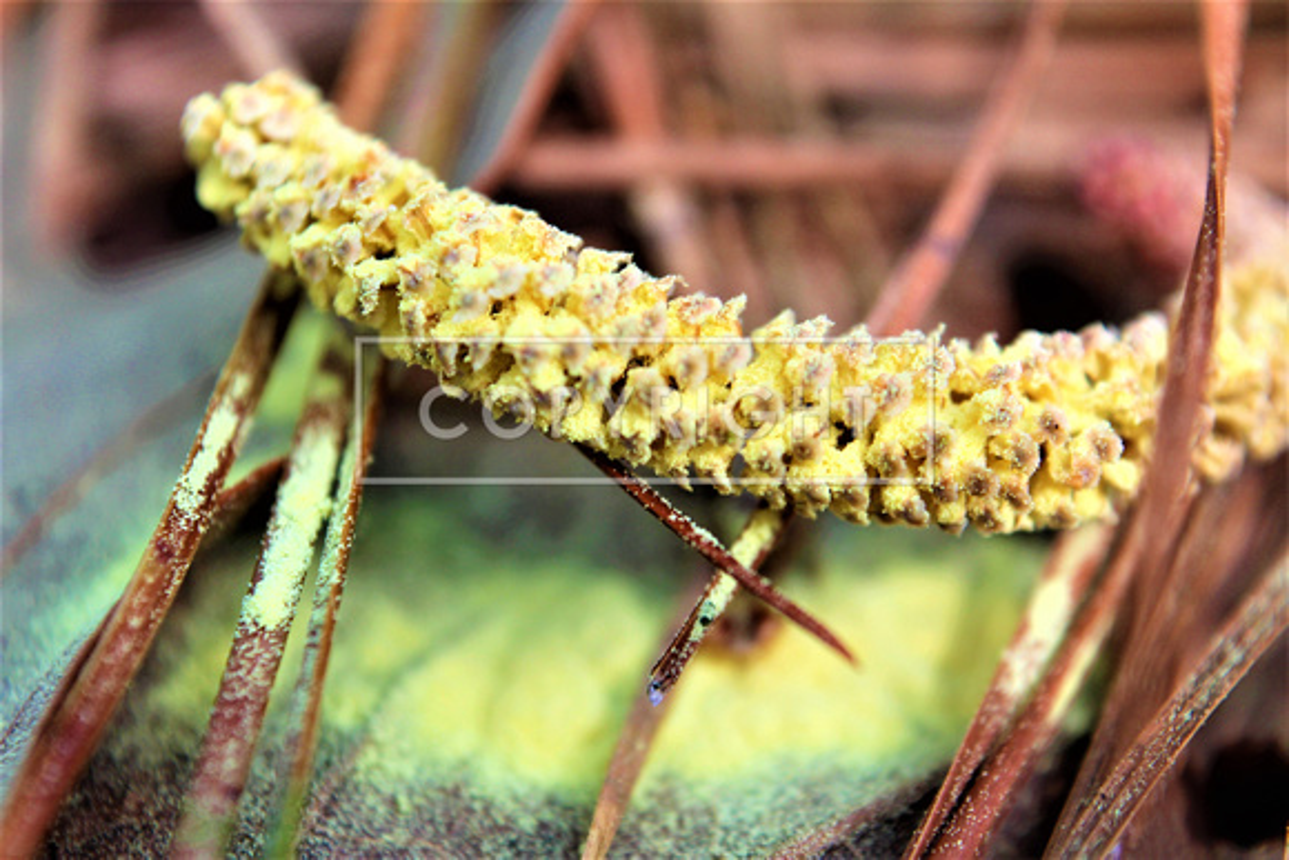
Measured from the camera, pixel x=647, y=438 is 5.2 centimetres away.
The depth at the brown pine needle at x=714, y=550 is 5.5 centimetres.
From the viewpoint of this photo, pixel x=1221, y=401 is 6.1 centimetres away.
From where the picture was taken, pixel x=701, y=398 is about 5.3 centimetres away.
